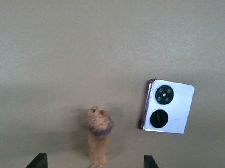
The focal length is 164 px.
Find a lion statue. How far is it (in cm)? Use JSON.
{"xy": [99, 139], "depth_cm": 21.0}
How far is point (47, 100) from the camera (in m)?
0.251
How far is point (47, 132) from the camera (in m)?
0.261
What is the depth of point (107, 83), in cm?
25.7
